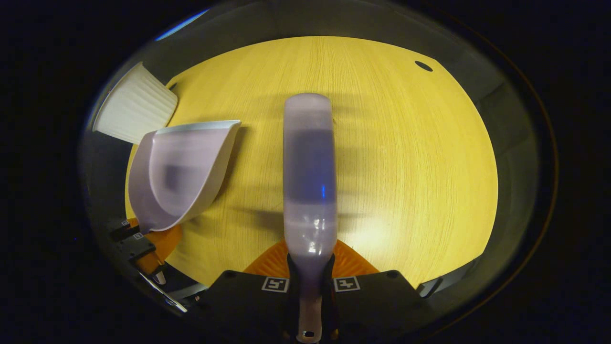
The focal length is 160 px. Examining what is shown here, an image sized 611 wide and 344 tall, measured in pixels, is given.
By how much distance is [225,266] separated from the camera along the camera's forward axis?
14.5 cm

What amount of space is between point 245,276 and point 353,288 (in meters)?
0.062

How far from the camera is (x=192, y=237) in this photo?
154mm

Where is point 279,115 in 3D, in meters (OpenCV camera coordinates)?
(-0.031, -0.080, 0.164)

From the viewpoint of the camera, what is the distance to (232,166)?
16.0 cm

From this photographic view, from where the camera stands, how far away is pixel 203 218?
155 millimetres

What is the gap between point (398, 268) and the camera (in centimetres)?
12.5

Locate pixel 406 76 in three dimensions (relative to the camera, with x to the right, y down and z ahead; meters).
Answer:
(0.165, -0.185, 0.157)

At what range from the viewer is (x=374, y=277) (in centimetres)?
6.3

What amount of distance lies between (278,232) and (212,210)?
0.087m

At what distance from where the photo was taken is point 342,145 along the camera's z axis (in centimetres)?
15.2

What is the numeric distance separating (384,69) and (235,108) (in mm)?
238

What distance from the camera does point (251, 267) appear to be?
84 mm

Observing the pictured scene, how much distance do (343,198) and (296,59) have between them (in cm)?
24.3

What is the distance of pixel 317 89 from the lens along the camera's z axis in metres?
0.165

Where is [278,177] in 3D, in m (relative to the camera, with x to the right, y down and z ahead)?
(-0.029, 0.003, 0.154)
